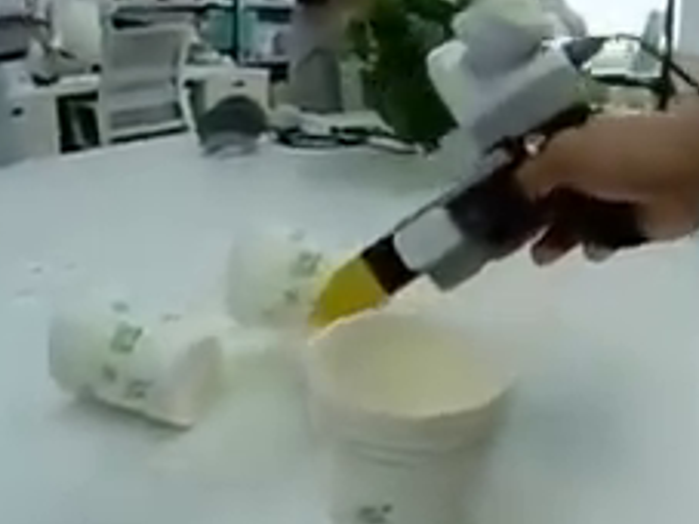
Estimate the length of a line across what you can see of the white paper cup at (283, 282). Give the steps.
True size ≈ 5.6 cm
Edges: (283, 229), (283, 325)
Size in pixels = 325 - 229 = 96 px
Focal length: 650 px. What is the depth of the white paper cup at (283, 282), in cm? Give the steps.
Depth = focal length * true size / size in pixels = 650 * 5.6 / 96 = 37.9 cm
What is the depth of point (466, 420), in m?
0.197
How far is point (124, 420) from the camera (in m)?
0.349
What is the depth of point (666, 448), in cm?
34.8
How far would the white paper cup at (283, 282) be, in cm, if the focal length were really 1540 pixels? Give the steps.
Depth = focal length * true size / size in pixels = 1540 * 5.6 / 96 = 89.8 cm
